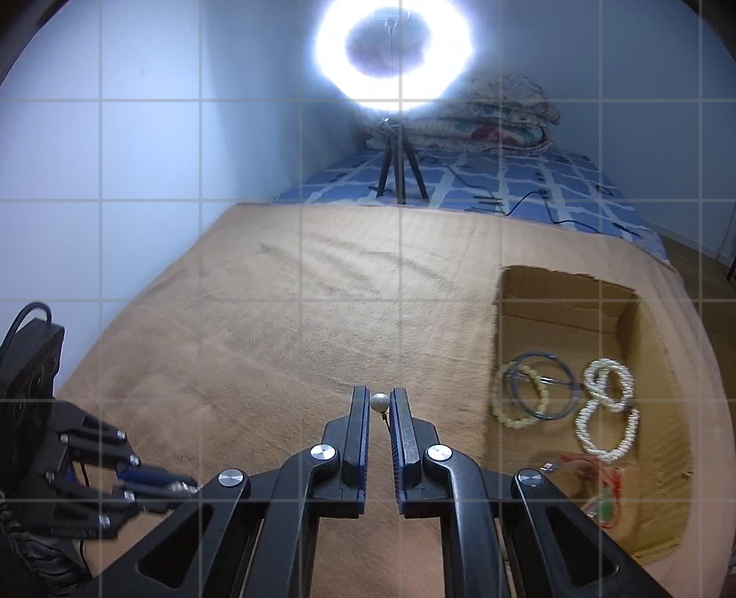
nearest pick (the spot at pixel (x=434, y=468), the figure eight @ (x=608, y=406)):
the spot at pixel (x=434, y=468)
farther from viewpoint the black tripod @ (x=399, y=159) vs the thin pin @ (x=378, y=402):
the black tripod
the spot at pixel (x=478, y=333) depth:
293 millimetres
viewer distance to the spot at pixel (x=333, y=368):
284 millimetres
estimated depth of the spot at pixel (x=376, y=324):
322 millimetres
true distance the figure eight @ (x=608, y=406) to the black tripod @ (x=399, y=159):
516 millimetres
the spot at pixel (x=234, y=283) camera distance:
429 millimetres
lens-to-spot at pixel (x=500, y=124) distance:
835 millimetres
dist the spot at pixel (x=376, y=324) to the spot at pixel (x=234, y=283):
247 millimetres
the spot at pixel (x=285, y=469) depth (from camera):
66 millimetres
